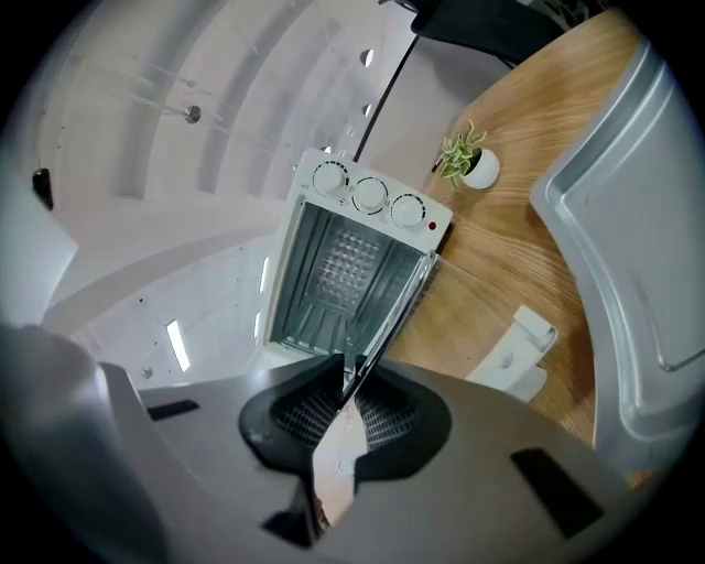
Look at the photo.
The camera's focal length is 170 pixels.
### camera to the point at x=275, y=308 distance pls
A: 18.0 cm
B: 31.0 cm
B

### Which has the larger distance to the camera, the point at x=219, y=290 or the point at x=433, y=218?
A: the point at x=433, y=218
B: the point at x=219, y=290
B

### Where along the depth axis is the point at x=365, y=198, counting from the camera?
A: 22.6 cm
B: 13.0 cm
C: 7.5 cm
A

